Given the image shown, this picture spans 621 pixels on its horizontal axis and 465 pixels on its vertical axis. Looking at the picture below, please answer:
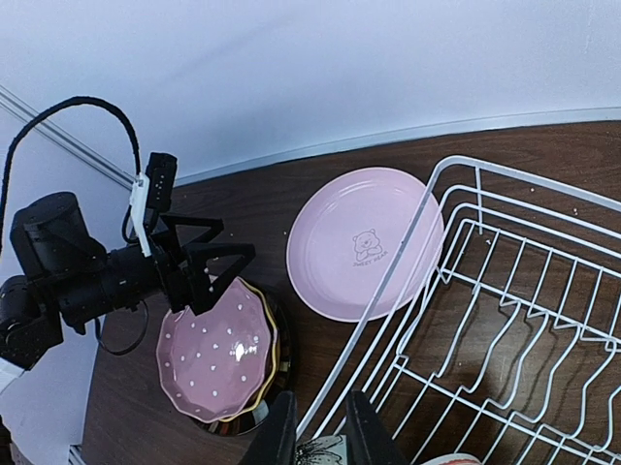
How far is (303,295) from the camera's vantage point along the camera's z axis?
394 mm

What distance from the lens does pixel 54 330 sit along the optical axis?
22.7 cm

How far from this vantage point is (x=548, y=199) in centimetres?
31.1

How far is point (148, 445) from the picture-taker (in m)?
0.439

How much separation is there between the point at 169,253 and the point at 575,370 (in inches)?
16.38

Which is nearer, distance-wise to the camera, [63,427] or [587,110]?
[587,110]

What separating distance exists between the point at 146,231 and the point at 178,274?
0.051m

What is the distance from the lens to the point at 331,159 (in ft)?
1.642

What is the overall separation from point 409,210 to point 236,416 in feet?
1.085

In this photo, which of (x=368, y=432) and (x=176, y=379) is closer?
(x=368, y=432)

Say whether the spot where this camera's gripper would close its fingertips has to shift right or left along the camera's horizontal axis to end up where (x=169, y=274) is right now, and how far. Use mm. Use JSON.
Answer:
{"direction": "left", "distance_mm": 134}

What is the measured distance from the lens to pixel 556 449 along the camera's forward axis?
0.204 m

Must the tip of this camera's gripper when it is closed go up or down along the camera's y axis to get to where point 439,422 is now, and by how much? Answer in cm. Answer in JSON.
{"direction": "down", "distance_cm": 13.7}

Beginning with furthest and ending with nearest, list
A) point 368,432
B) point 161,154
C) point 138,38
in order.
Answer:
point 138,38 → point 161,154 → point 368,432

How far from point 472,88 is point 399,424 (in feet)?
1.356

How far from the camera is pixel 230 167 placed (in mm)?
625

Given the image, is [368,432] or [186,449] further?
[186,449]

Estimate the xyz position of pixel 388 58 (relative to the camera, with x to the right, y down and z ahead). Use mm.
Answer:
(91, -213, 364)

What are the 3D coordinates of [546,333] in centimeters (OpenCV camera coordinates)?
(23.0, 10.3, 26.0)

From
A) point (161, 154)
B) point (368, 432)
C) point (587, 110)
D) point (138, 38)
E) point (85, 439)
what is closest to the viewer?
point (368, 432)

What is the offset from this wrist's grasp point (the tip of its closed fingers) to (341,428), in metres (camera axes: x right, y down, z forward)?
(0.027, 0.165, 0.227)

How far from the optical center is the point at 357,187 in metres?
0.436

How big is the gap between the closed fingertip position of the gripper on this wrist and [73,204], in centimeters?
25.3

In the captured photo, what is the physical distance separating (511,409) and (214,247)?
326 mm

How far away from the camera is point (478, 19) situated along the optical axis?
0.281 metres

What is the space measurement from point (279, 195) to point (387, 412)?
355mm

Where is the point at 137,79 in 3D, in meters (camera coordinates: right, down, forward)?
(-0.296, -0.251, 0.453)
